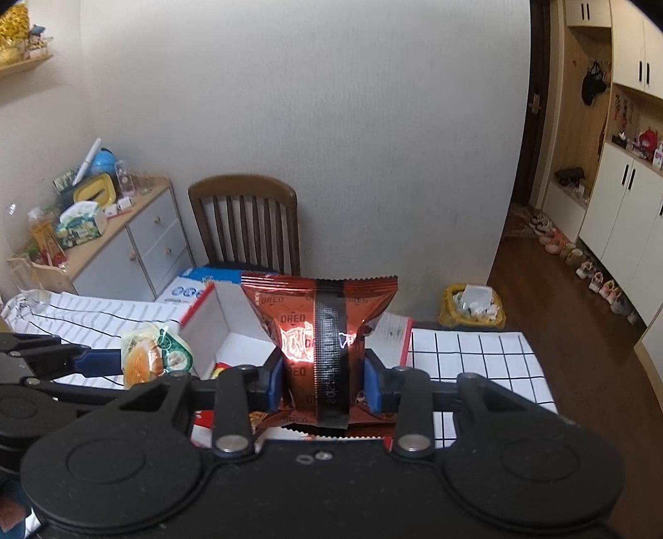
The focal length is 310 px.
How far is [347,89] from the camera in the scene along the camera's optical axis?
82.0cm

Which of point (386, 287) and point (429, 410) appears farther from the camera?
point (386, 287)

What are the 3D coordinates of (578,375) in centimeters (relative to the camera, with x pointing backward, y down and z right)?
(-115.2, 48.3, 132.4)

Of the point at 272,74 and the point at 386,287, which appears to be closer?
the point at 386,287

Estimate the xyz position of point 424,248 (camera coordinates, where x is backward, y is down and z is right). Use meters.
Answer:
(-1.162, -0.132, 0.392)

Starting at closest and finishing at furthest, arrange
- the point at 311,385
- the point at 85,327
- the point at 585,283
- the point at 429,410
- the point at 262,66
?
the point at 429,410, the point at 311,385, the point at 85,327, the point at 262,66, the point at 585,283

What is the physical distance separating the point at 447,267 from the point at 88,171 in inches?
58.06

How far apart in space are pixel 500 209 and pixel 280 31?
98.7 cm

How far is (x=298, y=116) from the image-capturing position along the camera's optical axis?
88.7cm

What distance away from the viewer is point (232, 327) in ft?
1.565

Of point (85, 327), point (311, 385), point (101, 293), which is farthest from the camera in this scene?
point (101, 293)

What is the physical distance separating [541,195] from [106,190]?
10.397 feet

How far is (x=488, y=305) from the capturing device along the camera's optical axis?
1115mm

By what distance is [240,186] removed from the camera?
1.010 metres

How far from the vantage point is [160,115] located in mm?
882

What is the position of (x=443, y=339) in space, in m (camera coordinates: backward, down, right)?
(-0.460, 0.091, 0.188)

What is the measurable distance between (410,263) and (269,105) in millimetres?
800

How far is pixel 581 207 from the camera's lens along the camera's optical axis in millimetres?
1724

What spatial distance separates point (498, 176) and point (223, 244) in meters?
1.088

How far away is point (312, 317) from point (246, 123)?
987 millimetres

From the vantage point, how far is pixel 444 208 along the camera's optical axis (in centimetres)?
104.5

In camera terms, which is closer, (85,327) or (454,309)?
(85,327)

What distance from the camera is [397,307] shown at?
4.476ft
